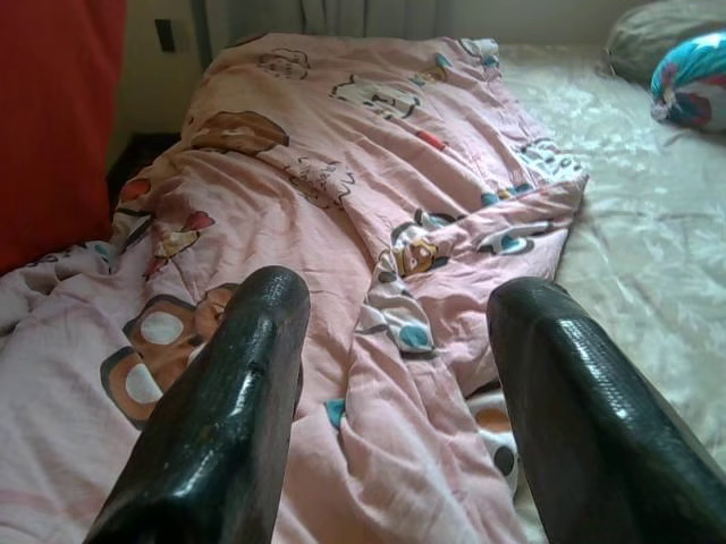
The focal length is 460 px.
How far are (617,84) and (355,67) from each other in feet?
2.200

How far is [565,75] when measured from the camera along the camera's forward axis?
3.851ft

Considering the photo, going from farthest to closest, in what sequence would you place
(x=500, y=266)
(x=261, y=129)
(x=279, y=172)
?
1. (x=261, y=129)
2. (x=279, y=172)
3. (x=500, y=266)

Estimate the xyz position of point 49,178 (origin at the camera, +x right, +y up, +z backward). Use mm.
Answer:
(-319, 94, -462)

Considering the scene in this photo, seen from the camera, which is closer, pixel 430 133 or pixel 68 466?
pixel 68 466

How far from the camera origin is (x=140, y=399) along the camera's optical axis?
1.281ft

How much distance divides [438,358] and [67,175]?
43.6 centimetres

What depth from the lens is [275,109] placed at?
863mm

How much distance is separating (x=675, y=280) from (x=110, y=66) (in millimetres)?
748

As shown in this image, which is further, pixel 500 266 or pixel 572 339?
pixel 500 266

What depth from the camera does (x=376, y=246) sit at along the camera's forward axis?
57.1 cm

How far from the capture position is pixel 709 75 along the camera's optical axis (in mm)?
891

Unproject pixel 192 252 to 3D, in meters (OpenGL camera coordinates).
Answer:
(-0.205, 0.023, -0.545)

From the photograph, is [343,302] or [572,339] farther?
[343,302]

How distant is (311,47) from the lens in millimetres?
1085

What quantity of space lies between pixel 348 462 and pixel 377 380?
8.4cm

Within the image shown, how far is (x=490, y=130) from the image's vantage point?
0.854m

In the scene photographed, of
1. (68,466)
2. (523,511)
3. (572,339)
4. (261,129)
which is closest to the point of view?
(572,339)

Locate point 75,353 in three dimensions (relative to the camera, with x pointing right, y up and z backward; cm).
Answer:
(-25.2, -7.2, -39.8)

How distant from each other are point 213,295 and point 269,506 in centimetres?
44.3

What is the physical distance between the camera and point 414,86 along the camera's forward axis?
100.1 centimetres

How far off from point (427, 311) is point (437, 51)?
0.853 m

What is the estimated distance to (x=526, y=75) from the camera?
1.157 m
